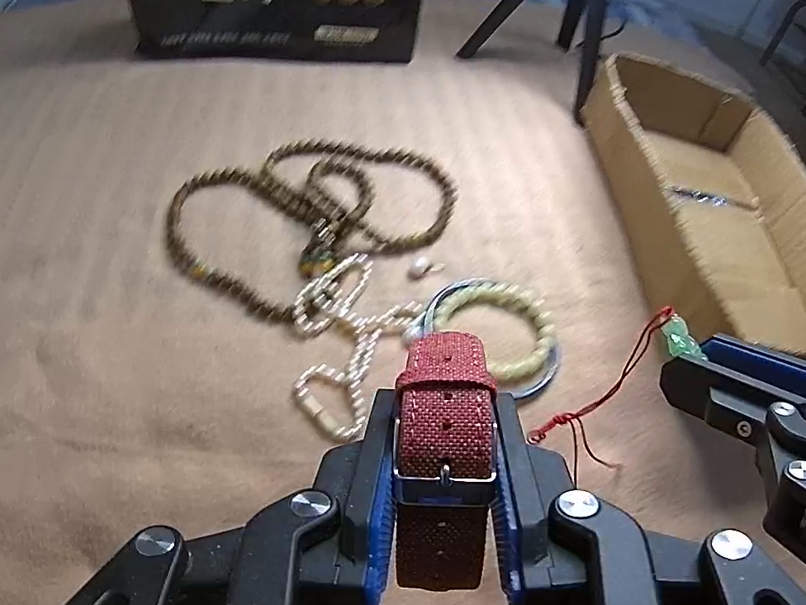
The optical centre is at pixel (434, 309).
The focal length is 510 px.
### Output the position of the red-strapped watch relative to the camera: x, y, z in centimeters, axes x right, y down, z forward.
(0.1, 3.8, 8.9)

